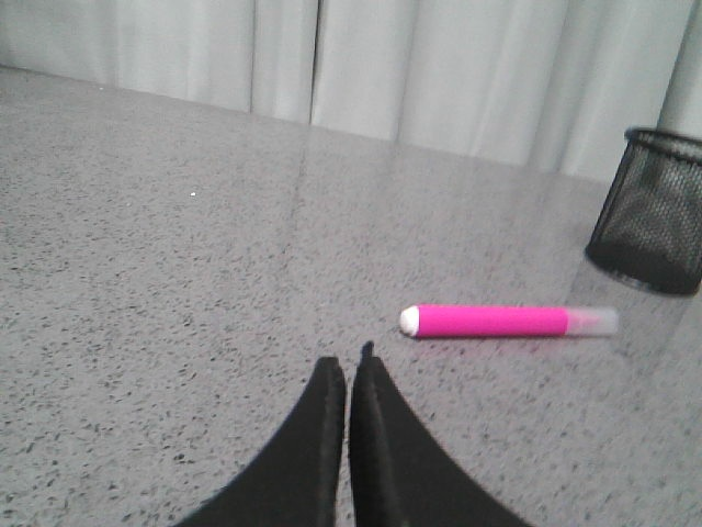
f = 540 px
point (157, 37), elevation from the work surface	63 mm
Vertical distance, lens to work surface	157 mm
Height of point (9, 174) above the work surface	0 mm
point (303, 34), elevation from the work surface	96 mm
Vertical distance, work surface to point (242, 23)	95 mm
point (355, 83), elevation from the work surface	55 mm
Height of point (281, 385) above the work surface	0 mm
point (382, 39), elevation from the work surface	106 mm
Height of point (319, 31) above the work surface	102 mm
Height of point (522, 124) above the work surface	46 mm
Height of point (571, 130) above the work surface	48 mm
